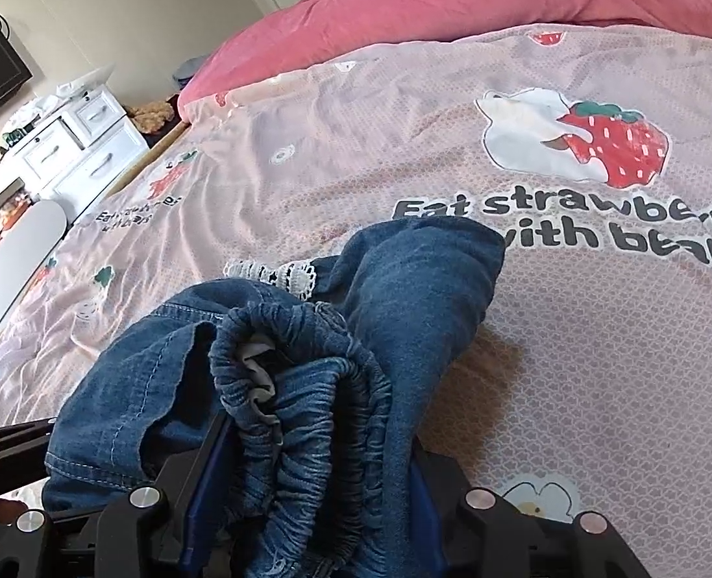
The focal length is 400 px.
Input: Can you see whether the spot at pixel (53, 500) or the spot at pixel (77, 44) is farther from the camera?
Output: The spot at pixel (77, 44).
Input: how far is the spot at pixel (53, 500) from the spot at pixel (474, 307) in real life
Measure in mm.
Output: 166 mm.
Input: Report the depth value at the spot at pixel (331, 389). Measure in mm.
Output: 99 mm.
